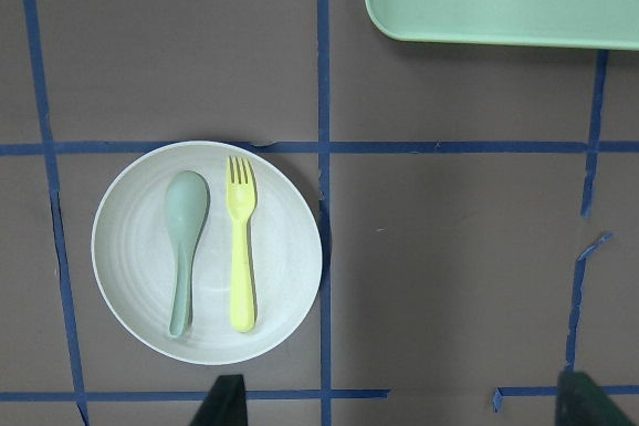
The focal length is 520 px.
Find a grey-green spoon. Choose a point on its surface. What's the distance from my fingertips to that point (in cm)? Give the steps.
Where the fingertips would meet: pixel (399, 386), depth ≈ 15.9 cm
Grey-green spoon: pixel (188, 190), depth ≈ 44.8 cm
Forward = object depth - fingertip depth = 44.8 - 15.9 = 28.9 cm
Right of the fingertips ≈ -16.3 cm
Down from the fingertips ≈ -9.9 cm
Total distance = sqrt(forward^2 + right^2 + down^2) = sqrt(28.9^2 + (-16.3)^2 + (-9.9)^2) = 34.6 cm
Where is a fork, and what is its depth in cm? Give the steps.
Position in the image: (239, 170)
Opposite edges: (241, 157), (241, 331)
Span in the image = 331 - 157 = 174 px
True span ≈ 15.7 cm
Distance = focal length * true span / span in the image = 520 * 15.7 / 174 = 46.9 cm
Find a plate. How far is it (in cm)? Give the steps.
Position in the image: (131, 250)
Opposite edges: (92, 253), (321, 253)
Span in the image = 321 - 92 = 229 px
True span ≈ 19.8 cm
Distance = focal length * true span / span in the image = 520 * 19.8 / 229 = 45.0 cm
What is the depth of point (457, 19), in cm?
43.1
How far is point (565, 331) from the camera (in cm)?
50.0
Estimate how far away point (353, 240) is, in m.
0.47
